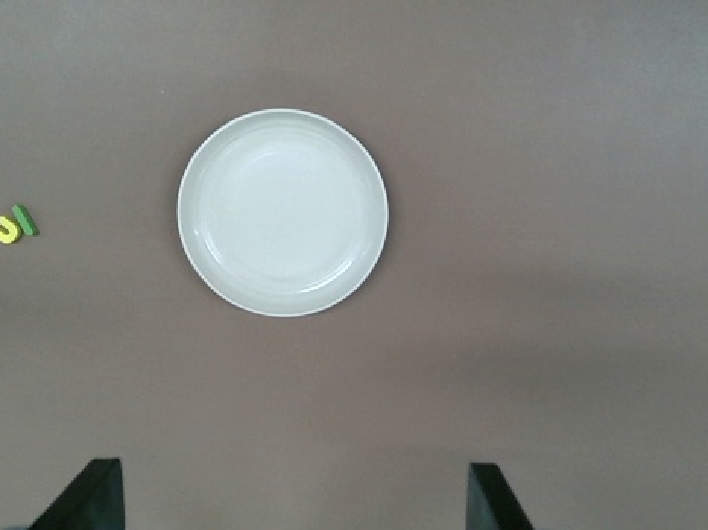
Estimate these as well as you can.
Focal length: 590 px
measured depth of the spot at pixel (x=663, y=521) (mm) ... 672
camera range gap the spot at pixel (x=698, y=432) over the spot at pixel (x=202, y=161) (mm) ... 103
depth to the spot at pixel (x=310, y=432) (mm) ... 634
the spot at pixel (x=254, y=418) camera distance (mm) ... 629
